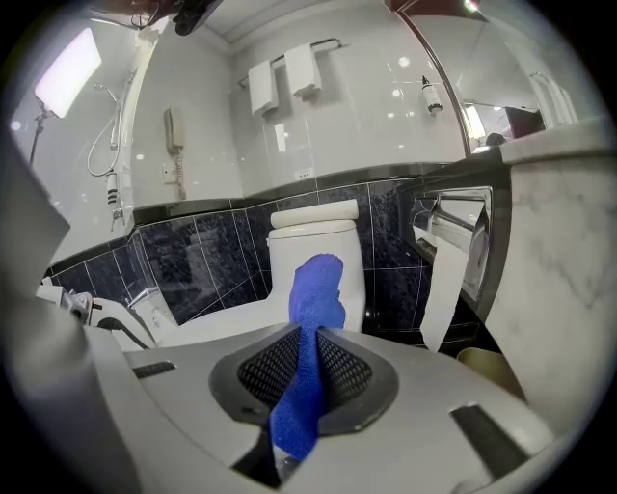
Prompt: Give the 3D distance separating the paper roll at (440, 290) and the tank at (288, 255).
(A) 4428 millimetres (B) 2122 millimetres (C) 487 millimetres (D) 1017 millimetres
Response: C

Prompt: Can you tell me whether the blue cloth at (313, 290) or the tank at (288, 255) is closer to the camera?
(A) the blue cloth (B) the tank
Response: A

Prompt: camera to the paper roll at (440, 290) distance pls
(A) 421 millimetres (B) 792 millimetres (C) 223 millimetres
Response: C

Prompt: Determine whether pixel (378, 177) or pixel (260, 291) is closer to the camera.
(A) pixel (260, 291) (B) pixel (378, 177)
Response: B

Prompt: Tell me how far into the scene pixel (185, 191) sits, measured from the camera.
(A) 178 millimetres (B) 293 millimetres (C) 483 millimetres
Response: C

Prompt: What is the depth value of pixel (318, 293)?
(A) 223 millimetres (B) 115 millimetres
Response: B

Prompt: Estimate depth: pixel (225, 294).
(A) 1230 millimetres (B) 660 millimetres
Response: B

Prompt: Tell me the distance from the viewpoint to pixel (264, 347).
(A) 16 millimetres (B) 41 millimetres (C) 25 millimetres (D) 66 millimetres
Response: D

